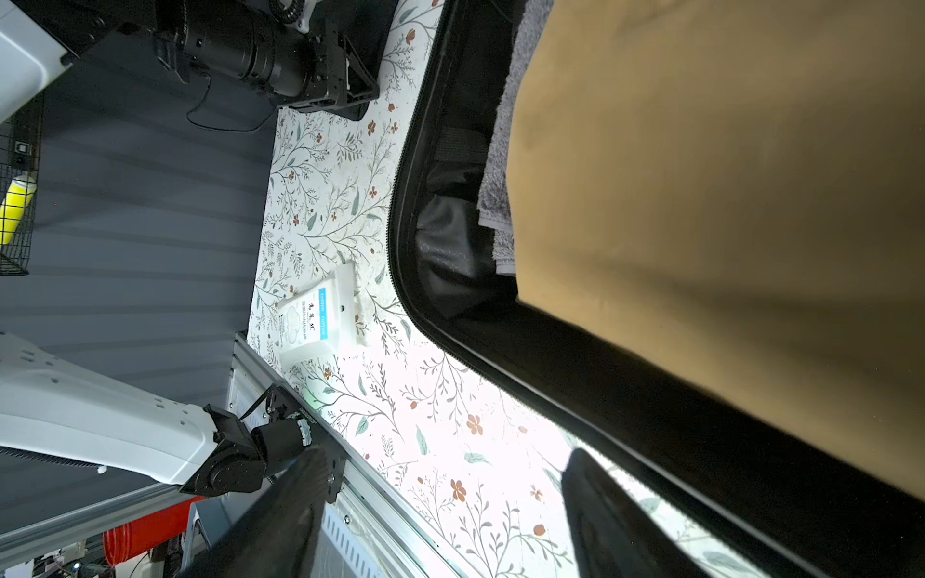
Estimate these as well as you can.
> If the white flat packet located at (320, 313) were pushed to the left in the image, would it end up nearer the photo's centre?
No.
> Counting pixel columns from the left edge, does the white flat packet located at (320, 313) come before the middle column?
Yes.
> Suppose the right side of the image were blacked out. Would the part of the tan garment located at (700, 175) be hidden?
Yes.
